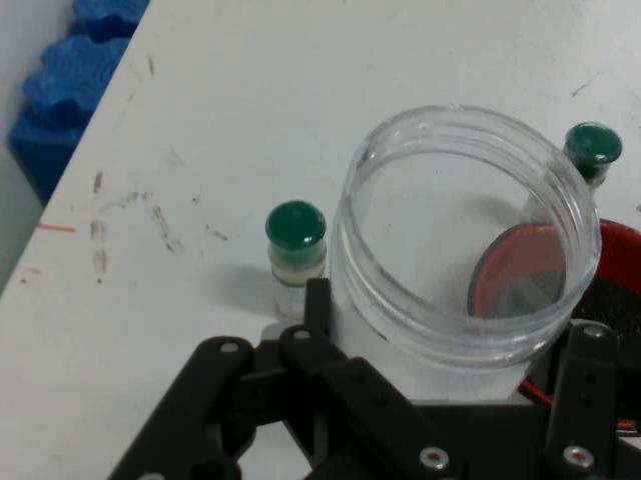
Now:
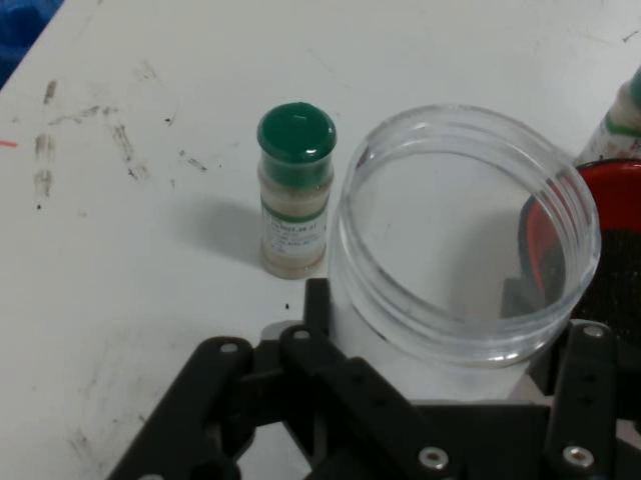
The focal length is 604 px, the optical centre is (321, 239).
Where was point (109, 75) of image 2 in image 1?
[144, 163]
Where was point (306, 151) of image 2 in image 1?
[305, 240]
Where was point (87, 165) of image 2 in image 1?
[133, 243]
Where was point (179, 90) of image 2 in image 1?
[201, 172]
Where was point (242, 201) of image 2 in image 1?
[257, 263]
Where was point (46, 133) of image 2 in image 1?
[98, 218]
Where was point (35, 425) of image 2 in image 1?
[114, 456]
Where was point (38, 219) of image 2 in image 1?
[99, 291]
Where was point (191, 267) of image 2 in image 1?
[222, 322]
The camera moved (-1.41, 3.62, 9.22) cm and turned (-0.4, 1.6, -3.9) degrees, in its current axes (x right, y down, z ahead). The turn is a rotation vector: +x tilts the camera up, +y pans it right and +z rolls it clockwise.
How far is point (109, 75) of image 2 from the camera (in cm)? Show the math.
Same point in image 1: (144, 163)
Lens distortion: small
Corrected for the turn = (144, 163) rotated by (0.4, -1.6, 3.9) degrees = (131, 145)
Shift in y = 145 − 75 = 70 px
Pixels from centre = 145 − 239 = -94 px
Depth = (focal length × move down − pixels from centre × move ahead) ÷ shift = (604 × 3.62 − (-94) × 9.22) ÷ 70 = (2186.48 − (-866.68)) ÷ 70 = 3053.16 ÷ 70 = 43.6 cm
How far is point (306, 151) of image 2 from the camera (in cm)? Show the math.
Same point in image 1: (305, 240)
Lens distortion: small
Corrected for the turn = (305, 240) rotated by (0.4, -1.6, 3.9) degrees = (288, 234)
Shift in y = 234 − 151 = 83 px
Pixels from centre = 234 − 239 = -5 px
Depth = (focal length × move down − pixels from centre × move ahead) ÷ shift = (604 × 3.62 − (-5) × 9.22) ÷ 83 = (2186.48 − (-46.1)) ÷ 83 = 2232.58 ÷ 83 = 26.9 cm
